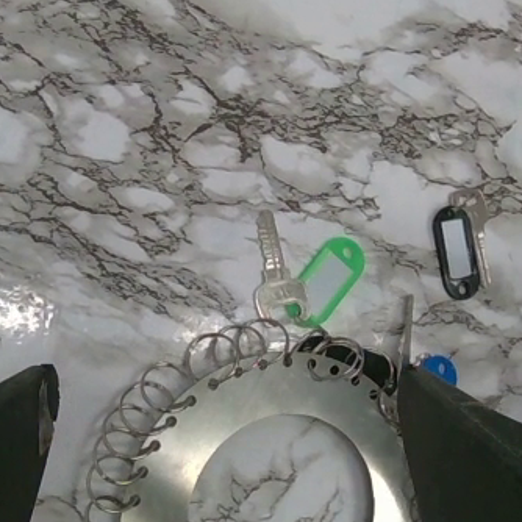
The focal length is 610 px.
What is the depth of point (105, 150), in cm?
25.5
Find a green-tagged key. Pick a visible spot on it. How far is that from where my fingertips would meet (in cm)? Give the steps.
Where the fingertips would meet: pixel (224, 381), depth ≈ 14.9 cm
Green-tagged key: pixel (335, 266), depth ≈ 29.1 cm
Ahead = object depth - fingertip depth = 29.1 - 14.9 = 14.2 cm
Right of the fingertips ≈ 4.6 cm
Down from the fingertips ≈ -3.7 cm
Total distance = √(ahead² + right² + down²) = √(14.2² + 4.6² + (-3.7)²) = 15.4 cm
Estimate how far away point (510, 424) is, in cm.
10.4
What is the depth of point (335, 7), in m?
0.304
